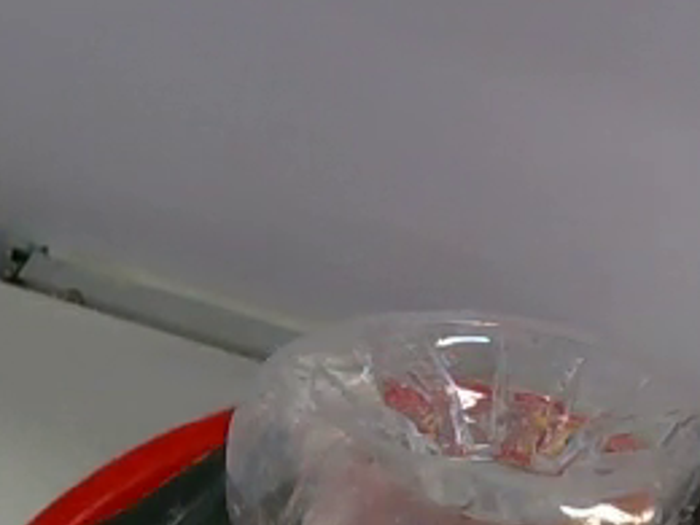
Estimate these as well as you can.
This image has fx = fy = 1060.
the spot at x=437, y=157 distance from viewpoint (inches): 21.0
the spot at x=146, y=424 distance from viewpoint (inches): 23.3
the spot at x=510, y=1 distance from viewpoint (inches): 18.2
the spot at x=456, y=294 distance from viewpoint (inches): 23.4
the spot at x=251, y=146 distance from viewpoint (inches): 22.4
the spot at x=445, y=426 distance from viewpoint (inches): 5.6
the spot at x=502, y=246 distance from viewpoint (inches): 22.1
